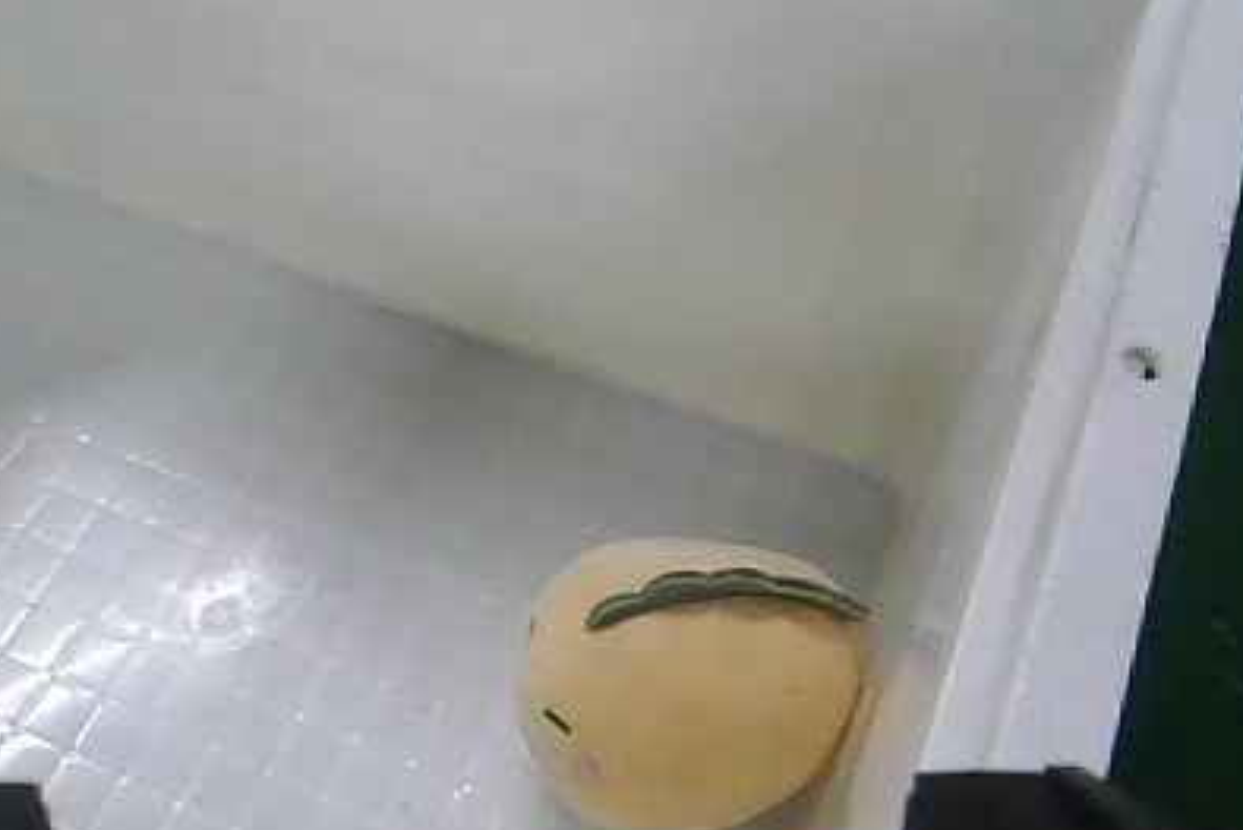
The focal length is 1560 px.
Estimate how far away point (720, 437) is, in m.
0.469
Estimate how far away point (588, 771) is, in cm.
36.2
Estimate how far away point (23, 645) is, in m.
0.425
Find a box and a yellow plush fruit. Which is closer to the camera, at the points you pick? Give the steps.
Box: pixel (105, 241), depth ≈ 50.9 cm
Yellow plush fruit: pixel (686, 689), depth ≈ 35.7 cm
Compare the depths: 35.7 < 50.9
Closer to the camera: yellow plush fruit
